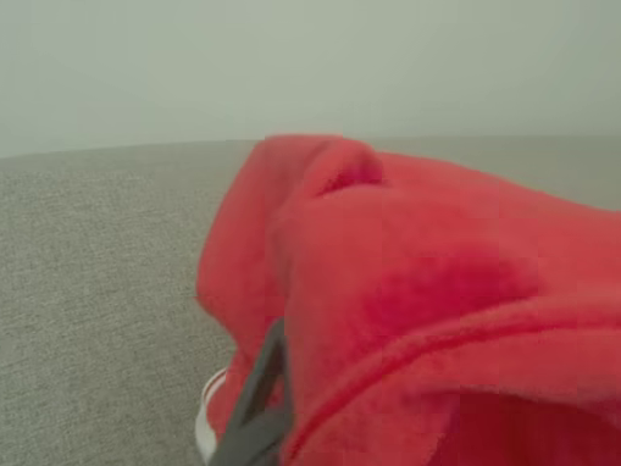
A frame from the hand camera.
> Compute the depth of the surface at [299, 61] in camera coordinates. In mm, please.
Approx. 545 millimeters
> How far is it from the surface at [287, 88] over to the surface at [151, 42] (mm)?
Approx. 129 millimeters
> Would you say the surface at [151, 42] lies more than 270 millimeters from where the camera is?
Yes
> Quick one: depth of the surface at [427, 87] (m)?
Approx. 0.614 meters
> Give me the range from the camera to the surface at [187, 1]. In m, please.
Approx. 0.472 meters
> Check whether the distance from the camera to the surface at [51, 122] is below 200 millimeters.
No
